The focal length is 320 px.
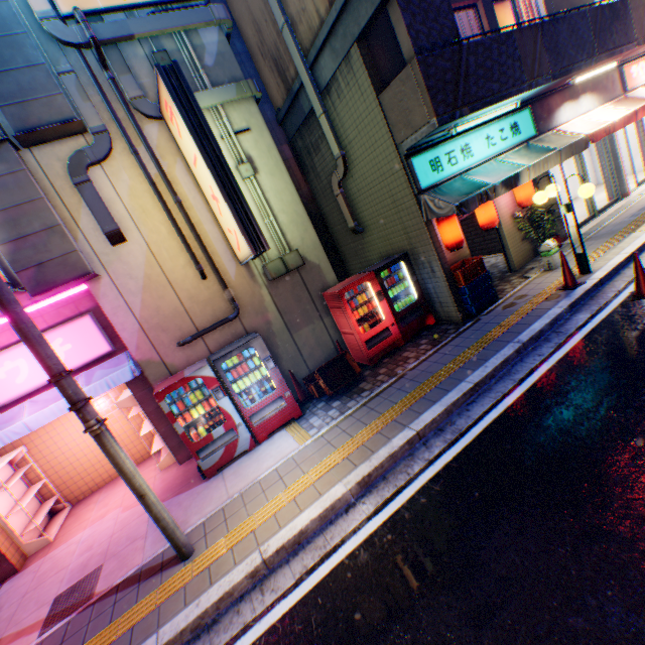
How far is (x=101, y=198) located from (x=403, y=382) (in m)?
7.00

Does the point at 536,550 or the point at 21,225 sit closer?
the point at 536,550

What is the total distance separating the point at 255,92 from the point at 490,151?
19.1 ft

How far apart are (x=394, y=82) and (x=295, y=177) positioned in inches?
192

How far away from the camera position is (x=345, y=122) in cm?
796

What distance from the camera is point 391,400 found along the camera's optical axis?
6176 mm

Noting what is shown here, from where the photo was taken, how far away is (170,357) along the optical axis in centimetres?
698

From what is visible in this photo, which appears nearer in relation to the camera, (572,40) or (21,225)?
(21,225)

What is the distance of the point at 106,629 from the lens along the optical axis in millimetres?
4203

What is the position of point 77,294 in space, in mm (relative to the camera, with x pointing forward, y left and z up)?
(6723, 5116, 578)

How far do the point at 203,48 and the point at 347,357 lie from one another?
7.59 m

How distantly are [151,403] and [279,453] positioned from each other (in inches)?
133

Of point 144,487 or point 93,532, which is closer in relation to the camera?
point 144,487

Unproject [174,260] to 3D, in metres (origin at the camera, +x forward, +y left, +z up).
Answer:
(6.96, 3.19, 1.34)

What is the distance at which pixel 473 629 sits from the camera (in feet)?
9.00

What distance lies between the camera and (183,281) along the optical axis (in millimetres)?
7043

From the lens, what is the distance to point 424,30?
5996mm

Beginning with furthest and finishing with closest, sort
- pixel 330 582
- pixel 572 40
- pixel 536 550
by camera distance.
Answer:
pixel 572 40, pixel 330 582, pixel 536 550

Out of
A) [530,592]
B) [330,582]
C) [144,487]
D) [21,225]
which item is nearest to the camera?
[530,592]

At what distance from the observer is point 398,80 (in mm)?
6250

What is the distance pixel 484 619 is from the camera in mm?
2770

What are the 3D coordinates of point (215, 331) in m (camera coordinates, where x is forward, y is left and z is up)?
(7.34, 2.44, -0.19)

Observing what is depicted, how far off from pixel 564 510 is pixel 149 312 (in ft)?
24.1
